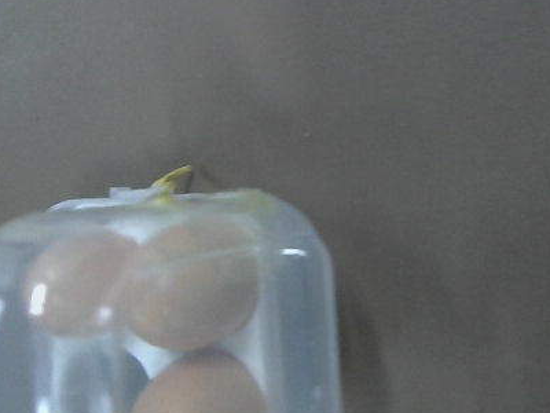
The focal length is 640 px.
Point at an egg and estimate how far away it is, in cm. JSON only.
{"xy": [208, 398], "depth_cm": 19.7}
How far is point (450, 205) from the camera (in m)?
0.213
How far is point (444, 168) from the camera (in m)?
0.214
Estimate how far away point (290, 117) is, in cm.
23.9
